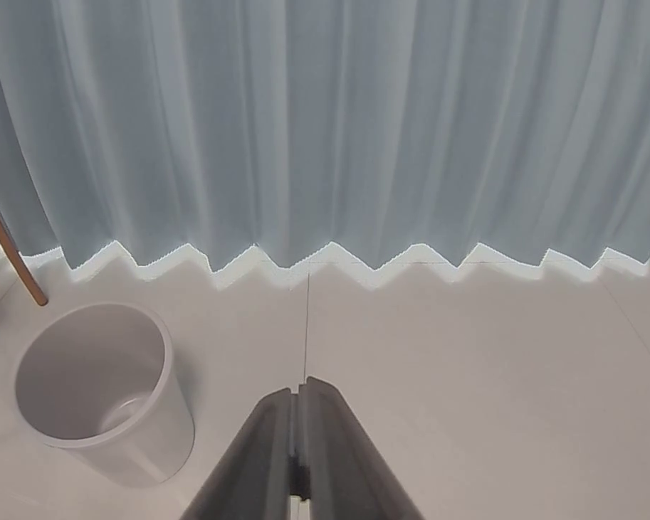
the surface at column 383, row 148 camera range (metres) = 0.671
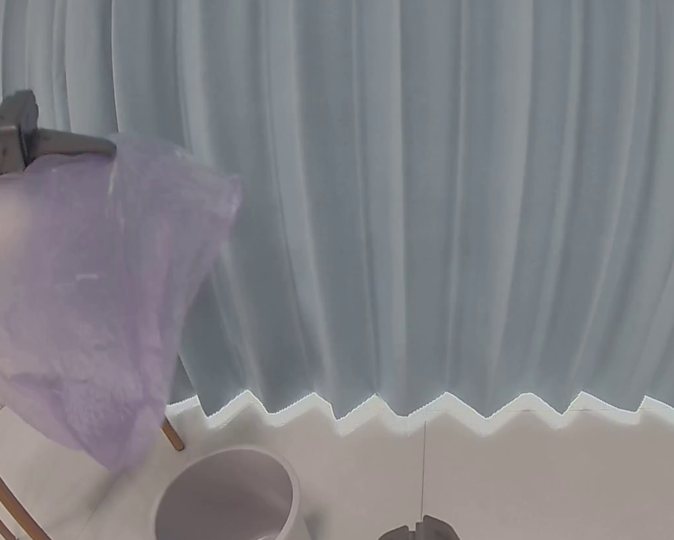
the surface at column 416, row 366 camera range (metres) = 0.740
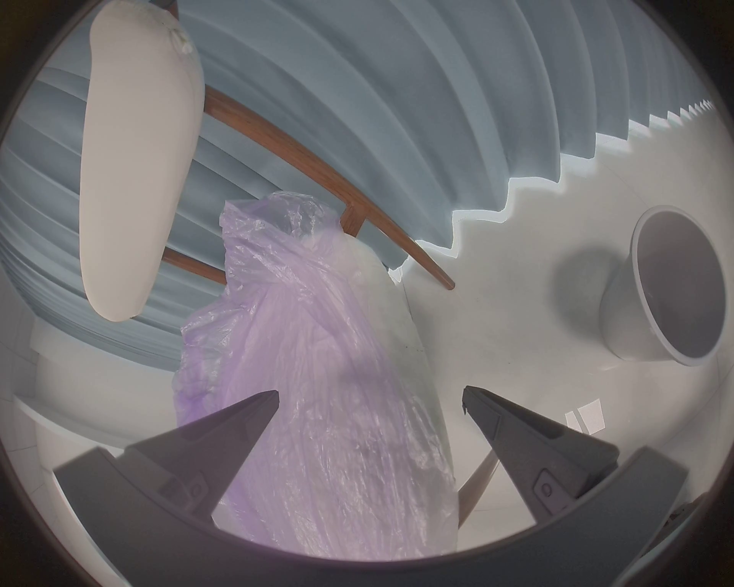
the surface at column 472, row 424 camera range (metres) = 0.384
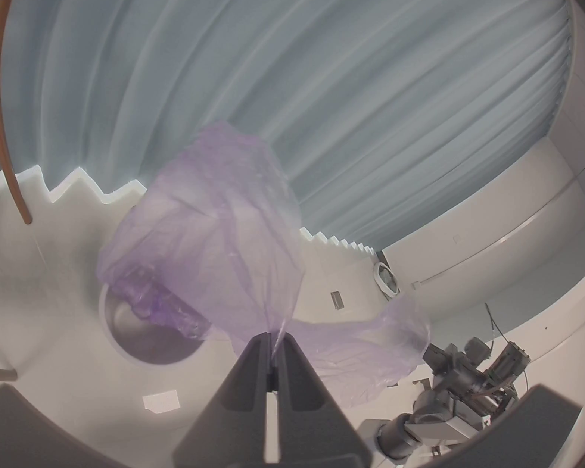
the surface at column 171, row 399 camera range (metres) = 0.352
